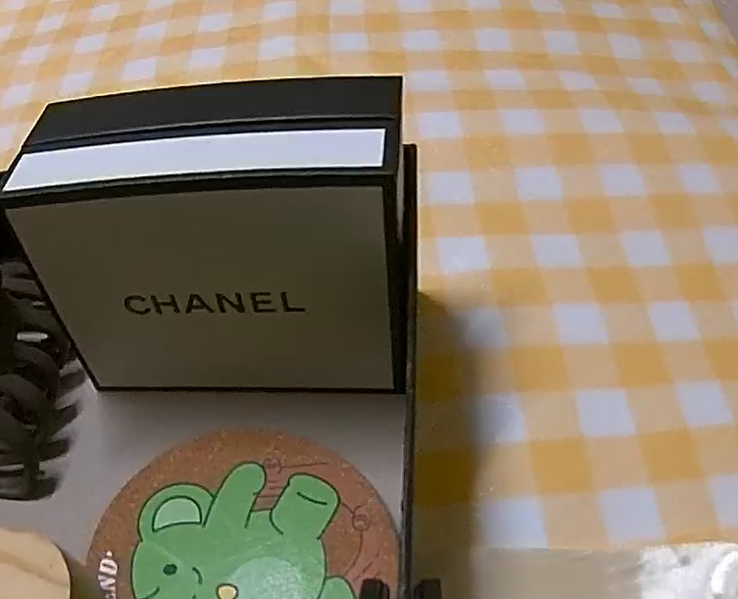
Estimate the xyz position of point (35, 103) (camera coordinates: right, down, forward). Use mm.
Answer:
(-193, -120, 384)

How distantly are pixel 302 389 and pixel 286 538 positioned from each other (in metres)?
0.059

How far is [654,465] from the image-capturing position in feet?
0.744

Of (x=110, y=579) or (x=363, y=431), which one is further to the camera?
(x=363, y=431)

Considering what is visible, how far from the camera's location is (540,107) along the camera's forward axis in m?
0.350

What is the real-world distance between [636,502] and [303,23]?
0.320 m

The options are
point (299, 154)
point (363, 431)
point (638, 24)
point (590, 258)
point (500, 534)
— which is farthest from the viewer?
point (638, 24)

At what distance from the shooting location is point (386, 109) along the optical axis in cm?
20.0

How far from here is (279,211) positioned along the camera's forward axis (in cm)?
19.1

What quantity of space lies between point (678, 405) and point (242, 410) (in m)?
0.155

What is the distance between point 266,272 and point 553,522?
0.384 feet

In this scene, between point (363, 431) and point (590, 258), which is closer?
point (363, 431)

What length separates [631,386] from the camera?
248mm

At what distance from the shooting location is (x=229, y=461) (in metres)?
0.227

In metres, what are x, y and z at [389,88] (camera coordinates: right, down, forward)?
(0.006, -0.062, 0.207)

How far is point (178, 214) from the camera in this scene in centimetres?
19.3

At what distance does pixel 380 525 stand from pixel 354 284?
0.234ft

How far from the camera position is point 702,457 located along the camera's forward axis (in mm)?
228

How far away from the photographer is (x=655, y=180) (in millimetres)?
317

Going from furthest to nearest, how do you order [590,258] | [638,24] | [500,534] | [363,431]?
[638,24] > [590,258] > [363,431] > [500,534]

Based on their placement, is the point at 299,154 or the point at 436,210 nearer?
the point at 299,154

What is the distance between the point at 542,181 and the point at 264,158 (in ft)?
0.545

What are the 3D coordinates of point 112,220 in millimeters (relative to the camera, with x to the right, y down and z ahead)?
(-72, -24, 195)
